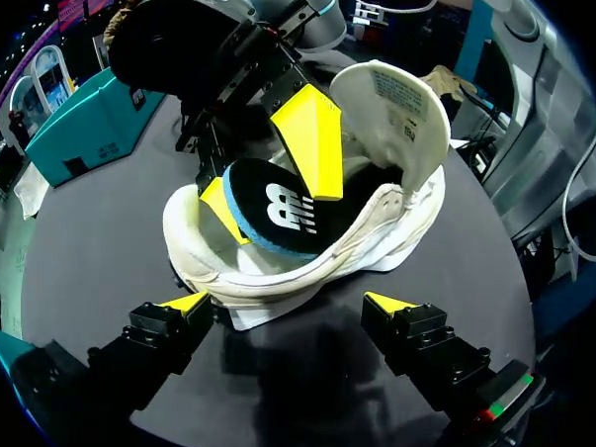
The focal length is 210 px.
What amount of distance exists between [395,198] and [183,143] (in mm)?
150

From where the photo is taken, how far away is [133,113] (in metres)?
0.26

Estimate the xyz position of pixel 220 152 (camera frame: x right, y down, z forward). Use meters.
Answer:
(-0.045, -0.041, 0.111)

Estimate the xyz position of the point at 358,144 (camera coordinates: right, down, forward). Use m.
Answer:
(0.045, -0.059, 0.145)

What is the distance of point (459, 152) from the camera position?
24.29 inches

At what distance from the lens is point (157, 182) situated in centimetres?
23.9

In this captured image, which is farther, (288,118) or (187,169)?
(187,169)

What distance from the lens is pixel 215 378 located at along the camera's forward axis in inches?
5.32

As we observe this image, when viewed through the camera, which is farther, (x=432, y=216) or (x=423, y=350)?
(x=432, y=216)

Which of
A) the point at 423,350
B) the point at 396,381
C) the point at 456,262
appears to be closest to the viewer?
the point at 423,350

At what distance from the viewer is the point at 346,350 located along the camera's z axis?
15.6 centimetres

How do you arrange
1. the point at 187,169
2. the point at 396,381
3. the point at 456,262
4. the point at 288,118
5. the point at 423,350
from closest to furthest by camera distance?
the point at 423,350 → the point at 288,118 → the point at 396,381 → the point at 456,262 → the point at 187,169

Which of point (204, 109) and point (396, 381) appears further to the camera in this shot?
point (396, 381)

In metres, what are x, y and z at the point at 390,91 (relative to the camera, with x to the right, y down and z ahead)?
(0.049, -0.069, 0.085)

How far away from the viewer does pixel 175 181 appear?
0.789ft

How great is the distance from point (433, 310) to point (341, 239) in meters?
0.06

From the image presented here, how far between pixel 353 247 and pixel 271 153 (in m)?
0.20

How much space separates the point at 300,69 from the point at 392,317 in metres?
0.12

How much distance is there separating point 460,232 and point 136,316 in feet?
1.07

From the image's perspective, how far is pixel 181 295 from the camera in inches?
6.74

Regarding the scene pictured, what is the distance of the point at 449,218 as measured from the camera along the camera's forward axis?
0.23 meters

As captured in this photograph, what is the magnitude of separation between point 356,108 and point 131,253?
26.4cm

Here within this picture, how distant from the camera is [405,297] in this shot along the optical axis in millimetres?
181
